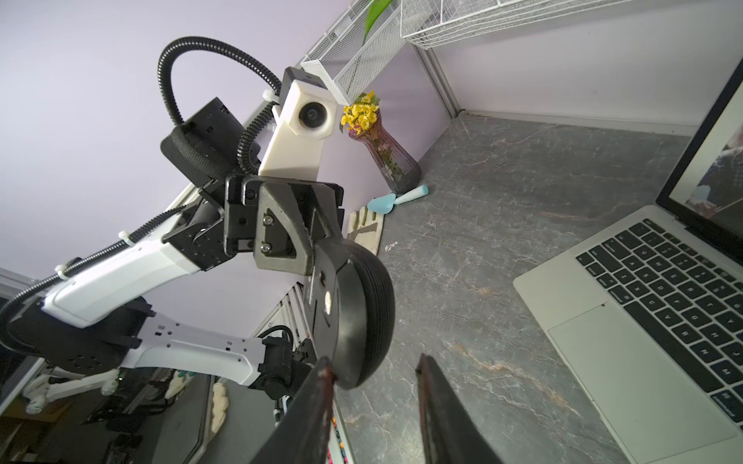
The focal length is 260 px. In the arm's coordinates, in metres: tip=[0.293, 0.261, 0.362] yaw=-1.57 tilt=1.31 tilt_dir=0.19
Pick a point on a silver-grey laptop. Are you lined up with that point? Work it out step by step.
Silver-grey laptop: pixel (636, 302)
Going straight down, the gripper lands at: (555, 462)
Offset right in the image ≈ 0.150 m
Offset up in the image ≈ 0.134 m
Image right, in the arm's axes = (cos(yaw), sin(yaw)) = (cos(-1.57), sin(-1.57)) = (0.001, -1.000)
Image up, in the arm's axes = (-sin(yaw), cos(yaw)) = (1.000, 0.001)
Move = offset right × image right + offset up × image up = 0.150 × (0.001, -1.000) + 0.134 × (1.000, 0.001) = (0.134, -0.150) m
New position = tip + move = (0.293, 0.261) + (0.134, -0.150) = (0.427, 0.111) m
Distance to move = √(0.134² + (-0.150)²) = 0.201 m
Lined up (within 0.02 m)? 0.201 ≥ 0.02, so no
